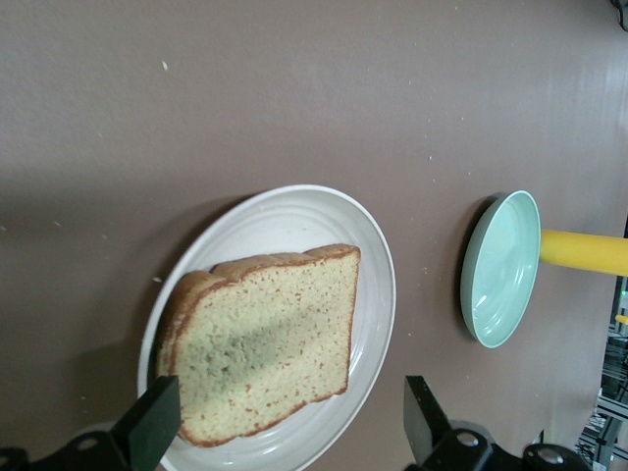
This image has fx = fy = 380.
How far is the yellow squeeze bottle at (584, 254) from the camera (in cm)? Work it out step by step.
Actual size ≈ 4.8 cm
Edges: (583, 269), (586, 235)
Apparent size = sqrt((586 - 583)^2 + (269 - 235)^2) = 34 px
Distance = focal length * actual size / apparent size = 380 * 4.8 / 34 = 53.6 cm
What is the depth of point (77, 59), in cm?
16.5
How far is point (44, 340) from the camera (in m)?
0.174
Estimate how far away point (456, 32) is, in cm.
36.2
